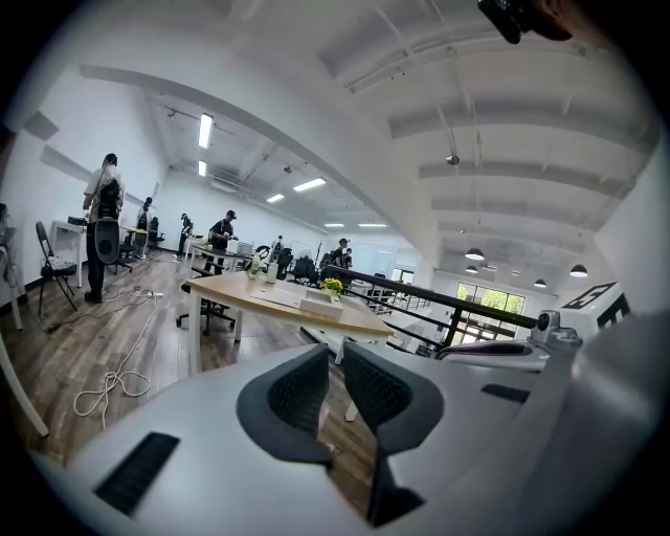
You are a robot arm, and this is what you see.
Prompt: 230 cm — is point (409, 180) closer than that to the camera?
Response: nope

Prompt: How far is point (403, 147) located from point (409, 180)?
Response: 797 mm

